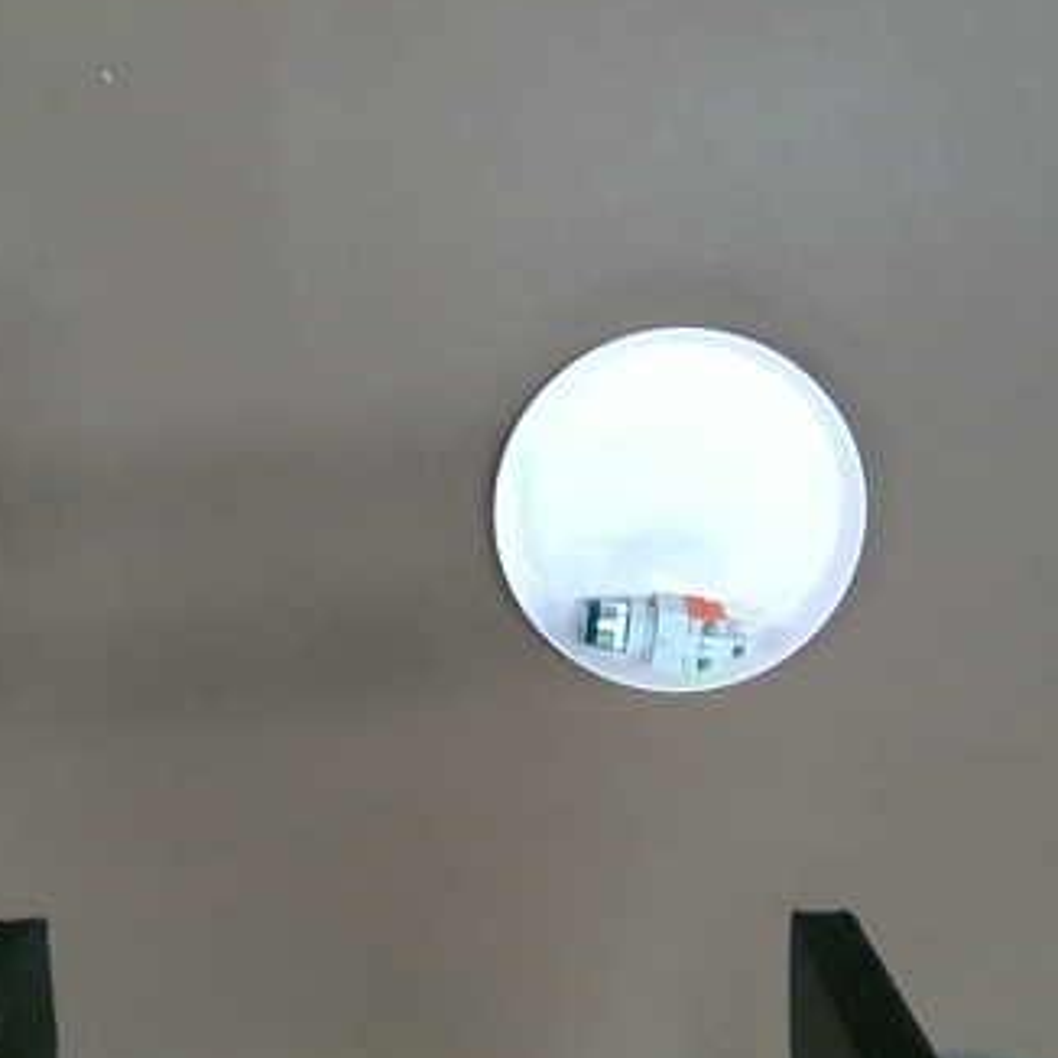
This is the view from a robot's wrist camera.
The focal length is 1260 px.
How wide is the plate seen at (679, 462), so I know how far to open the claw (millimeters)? To fit around the plate seen at (679, 462), the fingers should spread 184 millimetres.
